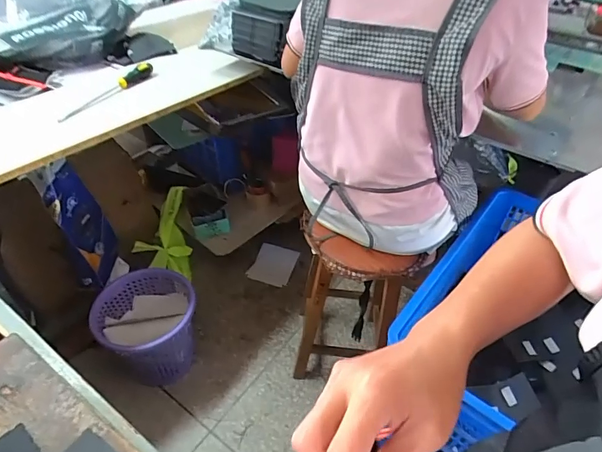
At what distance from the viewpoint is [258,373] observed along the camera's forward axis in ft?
4.476

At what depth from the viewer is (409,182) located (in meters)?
0.753

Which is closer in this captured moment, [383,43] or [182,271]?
[383,43]

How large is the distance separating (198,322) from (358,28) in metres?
1.203

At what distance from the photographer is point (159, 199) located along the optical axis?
6.101 ft

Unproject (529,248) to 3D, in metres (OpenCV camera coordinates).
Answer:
(0.189, 0.019, 0.336)

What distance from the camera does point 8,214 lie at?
129.3 cm

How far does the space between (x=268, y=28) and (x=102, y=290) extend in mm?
950

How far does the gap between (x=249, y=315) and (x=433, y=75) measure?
3.896 ft

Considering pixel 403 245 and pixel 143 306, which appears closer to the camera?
pixel 403 245

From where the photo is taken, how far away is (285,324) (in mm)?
1525

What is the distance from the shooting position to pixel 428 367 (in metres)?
0.231

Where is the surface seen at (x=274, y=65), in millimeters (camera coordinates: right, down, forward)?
(-76, -454, 1150)

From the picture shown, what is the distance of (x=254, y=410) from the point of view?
1.260 m

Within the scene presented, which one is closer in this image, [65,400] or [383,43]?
[65,400]

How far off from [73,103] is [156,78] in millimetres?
253

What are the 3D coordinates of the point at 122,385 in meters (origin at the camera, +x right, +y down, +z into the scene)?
(-0.570, 0.508, 1.296)

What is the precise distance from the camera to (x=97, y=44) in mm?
1425

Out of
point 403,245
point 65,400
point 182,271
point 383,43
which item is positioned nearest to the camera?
point 65,400

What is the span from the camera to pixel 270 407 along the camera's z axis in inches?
49.96

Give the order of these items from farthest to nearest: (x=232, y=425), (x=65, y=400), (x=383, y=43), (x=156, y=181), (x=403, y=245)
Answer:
1. (x=156, y=181)
2. (x=232, y=425)
3. (x=403, y=245)
4. (x=383, y=43)
5. (x=65, y=400)

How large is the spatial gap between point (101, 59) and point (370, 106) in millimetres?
1233

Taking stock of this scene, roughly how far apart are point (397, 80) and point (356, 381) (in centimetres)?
53.1
